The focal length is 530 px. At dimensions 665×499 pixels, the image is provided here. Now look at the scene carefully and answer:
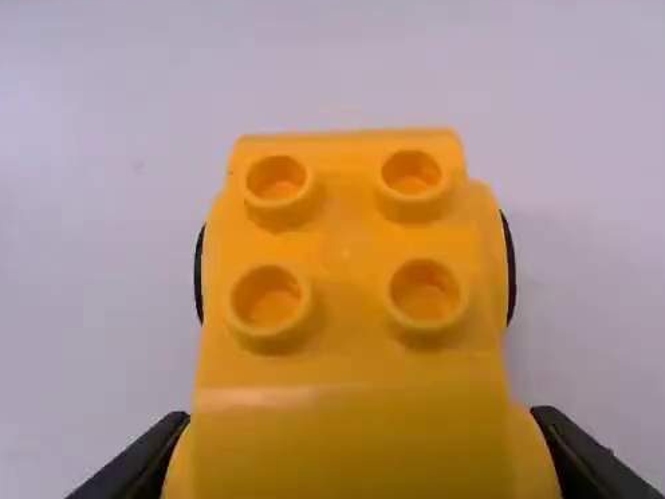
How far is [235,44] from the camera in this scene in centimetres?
18.9

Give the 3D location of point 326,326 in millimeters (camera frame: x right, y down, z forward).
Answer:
(-1, 9, 61)

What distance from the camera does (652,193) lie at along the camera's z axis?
0.13 metres

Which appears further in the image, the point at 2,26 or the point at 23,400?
the point at 2,26

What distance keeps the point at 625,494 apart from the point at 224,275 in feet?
0.18

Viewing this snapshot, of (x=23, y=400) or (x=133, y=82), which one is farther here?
(x=133, y=82)

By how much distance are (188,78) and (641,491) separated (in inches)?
6.83

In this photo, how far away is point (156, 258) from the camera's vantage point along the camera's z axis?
0.478 ft

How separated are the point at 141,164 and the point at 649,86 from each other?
0.15 m

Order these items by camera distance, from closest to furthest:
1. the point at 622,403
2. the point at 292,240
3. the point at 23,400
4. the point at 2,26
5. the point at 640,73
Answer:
the point at 292,240 → the point at 622,403 → the point at 23,400 → the point at 640,73 → the point at 2,26

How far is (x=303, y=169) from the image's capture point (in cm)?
7.0

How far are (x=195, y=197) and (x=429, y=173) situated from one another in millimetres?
99

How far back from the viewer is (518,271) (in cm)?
12.7

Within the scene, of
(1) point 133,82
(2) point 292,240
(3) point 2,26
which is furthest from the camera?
(3) point 2,26

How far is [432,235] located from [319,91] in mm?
116

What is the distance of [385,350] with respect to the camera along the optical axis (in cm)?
5.9

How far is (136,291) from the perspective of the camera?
141 millimetres

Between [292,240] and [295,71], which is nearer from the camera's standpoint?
[292,240]

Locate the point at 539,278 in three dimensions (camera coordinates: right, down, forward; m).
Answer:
(0.050, 0.007, 0.125)

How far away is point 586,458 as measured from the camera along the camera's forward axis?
2.73 inches

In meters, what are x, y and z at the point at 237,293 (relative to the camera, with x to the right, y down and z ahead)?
(-0.011, 0.005, 0.062)

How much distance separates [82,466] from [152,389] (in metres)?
0.02

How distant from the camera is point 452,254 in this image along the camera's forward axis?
0.211 feet
